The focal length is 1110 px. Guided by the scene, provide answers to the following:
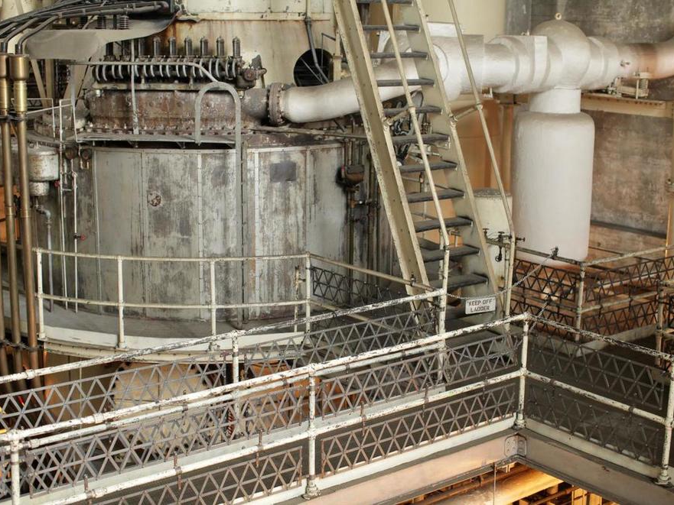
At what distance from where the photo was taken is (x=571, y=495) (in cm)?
1209

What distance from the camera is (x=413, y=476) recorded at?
32.1 ft

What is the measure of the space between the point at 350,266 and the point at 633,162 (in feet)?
26.2

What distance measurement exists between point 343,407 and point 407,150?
10.9 feet

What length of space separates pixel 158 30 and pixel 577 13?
8.18 m

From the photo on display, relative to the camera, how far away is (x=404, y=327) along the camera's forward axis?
1156 cm

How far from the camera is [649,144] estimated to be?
17471 mm

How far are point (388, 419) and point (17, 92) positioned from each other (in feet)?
16.9

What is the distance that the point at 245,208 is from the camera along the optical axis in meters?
13.0

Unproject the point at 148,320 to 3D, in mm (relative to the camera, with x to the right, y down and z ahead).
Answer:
(-2274, 819, 13397)

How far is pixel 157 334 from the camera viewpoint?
12801 mm

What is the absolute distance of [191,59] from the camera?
1296cm

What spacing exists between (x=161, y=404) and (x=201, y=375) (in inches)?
45.7

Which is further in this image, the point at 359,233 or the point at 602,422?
the point at 359,233

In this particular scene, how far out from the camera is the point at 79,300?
12.1m

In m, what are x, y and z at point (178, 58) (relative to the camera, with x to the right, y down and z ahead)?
(-1.85, -2.28, 13.03)

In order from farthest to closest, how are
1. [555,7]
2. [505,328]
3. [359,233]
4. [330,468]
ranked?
[555,7] > [359,233] > [505,328] > [330,468]

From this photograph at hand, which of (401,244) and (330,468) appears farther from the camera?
(401,244)

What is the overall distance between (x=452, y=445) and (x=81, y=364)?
3375mm

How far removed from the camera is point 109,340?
12.5m

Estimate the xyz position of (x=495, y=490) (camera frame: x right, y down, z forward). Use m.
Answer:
(1.56, 2.36, 10.97)

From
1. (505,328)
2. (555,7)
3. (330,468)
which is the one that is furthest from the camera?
(555,7)

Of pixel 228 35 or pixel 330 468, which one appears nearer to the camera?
pixel 330 468
